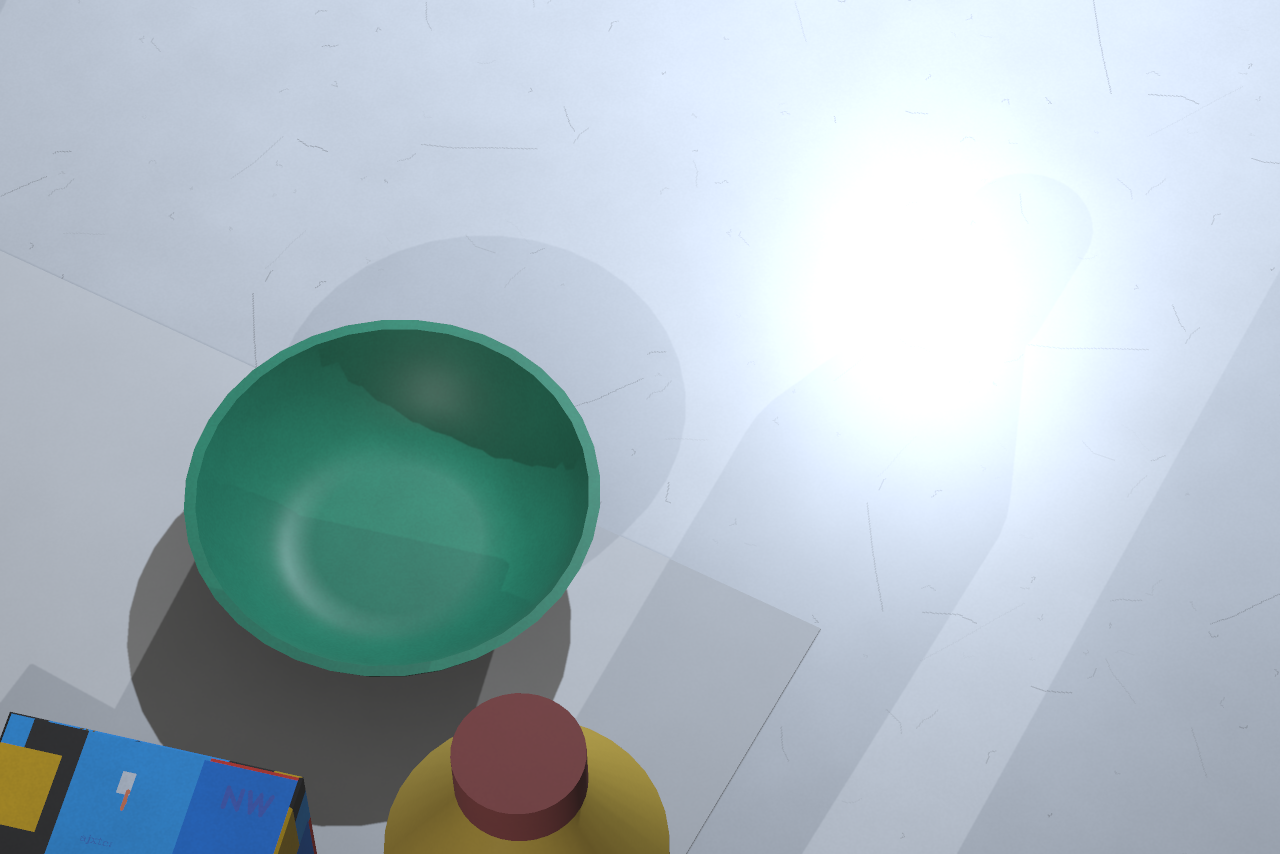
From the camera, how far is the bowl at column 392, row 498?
117.1 cm
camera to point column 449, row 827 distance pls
98.8 cm
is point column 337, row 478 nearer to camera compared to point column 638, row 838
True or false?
false
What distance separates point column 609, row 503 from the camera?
117.4 cm
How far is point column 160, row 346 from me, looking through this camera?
120.3 cm
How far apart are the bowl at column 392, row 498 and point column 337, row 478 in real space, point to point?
1.6 cm
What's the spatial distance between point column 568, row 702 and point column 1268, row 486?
19.5 cm
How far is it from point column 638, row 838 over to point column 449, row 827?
4.4 cm
